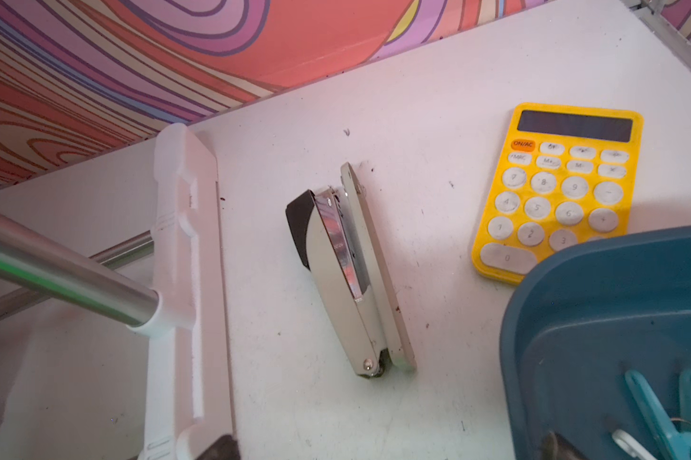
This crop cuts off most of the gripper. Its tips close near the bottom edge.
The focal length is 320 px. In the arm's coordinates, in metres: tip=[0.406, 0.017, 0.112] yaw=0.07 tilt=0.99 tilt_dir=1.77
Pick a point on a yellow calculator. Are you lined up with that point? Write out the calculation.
Yellow calculator: pixel (562, 184)
Going straight down, the gripper lands at: (423, 458)
Offset right in the image ≈ 0.105 m
Offset up in the image ≈ 0.155 m
Image right, in the arm's axes = (cos(yaw), sin(yaw)) = (cos(0.07), sin(0.07)) = (0.998, 0.070)
Image up, in the arm's axes = (-sin(yaw), cos(yaw)) = (-0.070, 0.998)
Move = offset right × image right + offset up × image up = 0.105 × (0.998, 0.070) + 0.155 × (-0.070, 0.998) = (0.094, 0.162) m
Target = tip + move = (0.406, 0.017) + (0.094, 0.162) = (0.500, 0.179) m
Distance to move = √(0.094² + 0.162²) = 0.187 m
Lined up (within 0.02 m)? 0.187 ≥ 0.02, so no
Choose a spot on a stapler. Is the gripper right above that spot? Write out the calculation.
Stapler: pixel (331, 226)
Going straight down, the gripper lands at: (423, 458)
Offset right in the image ≈ -0.056 m
Offset up in the image ≈ 0.138 m
Image right, in the arm's axes = (cos(yaw), sin(yaw)) = (cos(0.07), sin(0.07)) = (0.998, 0.070)
Image up, in the arm's axes = (-sin(yaw), cos(yaw)) = (-0.070, 0.998)
Move = offset right × image right + offset up × image up = -0.056 × (0.998, 0.070) + 0.138 × (-0.070, 0.998) = (-0.066, 0.134) m
Target = tip + move = (0.406, 0.017) + (-0.066, 0.134) = (0.340, 0.151) m
Distance to move = √((-0.066)² + 0.134²) = 0.149 m
Lined up (within 0.02 m)? 0.149 ≥ 0.02, so no
